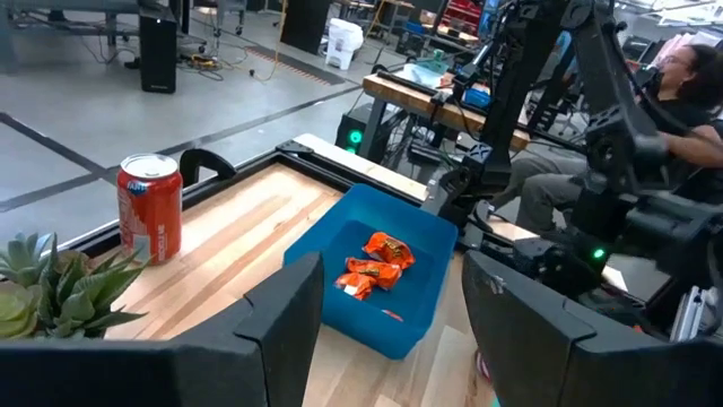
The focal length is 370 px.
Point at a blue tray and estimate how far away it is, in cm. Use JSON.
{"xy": [367, 213], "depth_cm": 64.0}
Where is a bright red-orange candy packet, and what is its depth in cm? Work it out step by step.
Position in the image: (355, 283)
Edges: (341, 275), (370, 291)
Span in pixels = √((370 - 341)² + (291 - 275)²) = 33 px
Physical span ≈ 4.2 cm
Distance from the camera = focal length × physical span / span in pixels = 370 × 4.2 / 33 = 47.1 cm
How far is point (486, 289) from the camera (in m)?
0.089
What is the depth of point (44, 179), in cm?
179.1
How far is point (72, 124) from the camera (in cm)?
227.6
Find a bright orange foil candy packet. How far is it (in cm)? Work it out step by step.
Position in the image: (385, 248)
Edges: (369, 240), (414, 263)
Span in pixels = √((414 - 369)² + (263 - 240)²) = 51 px
Physical span ≈ 7.7 cm
Distance from the camera = focal length × physical span / span in pixels = 370 × 7.7 / 51 = 55.9 cm
